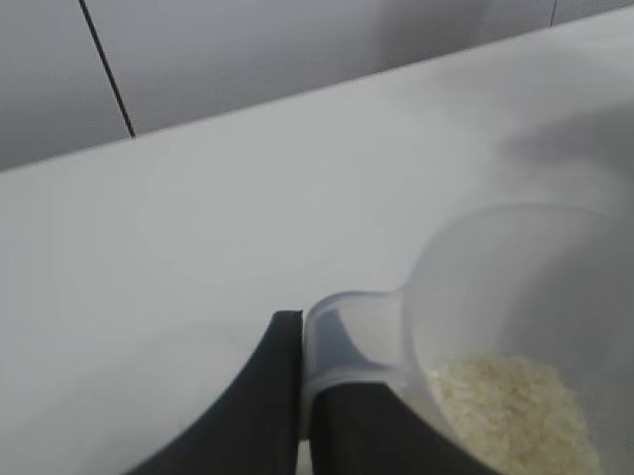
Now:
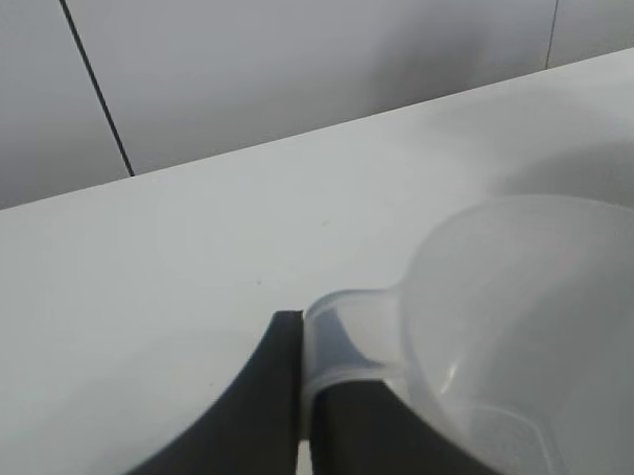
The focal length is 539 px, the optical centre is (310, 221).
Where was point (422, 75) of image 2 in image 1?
[426, 32]
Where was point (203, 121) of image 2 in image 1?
[204, 77]
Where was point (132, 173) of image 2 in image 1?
[132, 132]
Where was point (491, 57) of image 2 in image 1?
[495, 14]
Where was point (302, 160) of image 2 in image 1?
[309, 114]
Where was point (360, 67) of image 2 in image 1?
[364, 22]
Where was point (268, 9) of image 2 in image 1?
out of view
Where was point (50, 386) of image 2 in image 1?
[67, 334]
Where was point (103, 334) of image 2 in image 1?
[118, 284]
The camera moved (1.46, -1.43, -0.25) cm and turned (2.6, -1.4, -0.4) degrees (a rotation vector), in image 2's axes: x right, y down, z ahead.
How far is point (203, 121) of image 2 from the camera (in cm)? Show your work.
Same point in image 1: (204, 77)
Lens distortion: small
With the camera's turn undone = (204, 77) rotated by (-2.6, 1.4, 0.4) degrees = (220, 103)
Parallax in y = 103 - 121 = -18 px
Pixels from centre = 103 - 221 = -118 px
Depth = (focal length · move down - pixels from centre · move ahead) / parallax = (539 · (-1.43) - (-118) · (-0.25)) / (-18) = (-770.77 - 29.5) / (-18) = -800.27 / (-18) = 44.5 cm
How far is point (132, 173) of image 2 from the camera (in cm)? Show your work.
Same point in image 1: (132, 132)
Lens distortion: small
With the camera's turn undone = (132, 132) rotated by (-2.6, 1.4, 0.4) degrees = (148, 156)
Parallax in y = 156 - 173 = -17 px
Pixels from centre = 156 - 221 = -65 px
Depth = (focal length · move down - pixels from centre · move ahead) / parallax = (539 · (-1.43) - (-65) · (-0.25)) / (-17) = (-770.77 - 16.25) / (-17) = -787.02 / (-17) = 46.3 cm
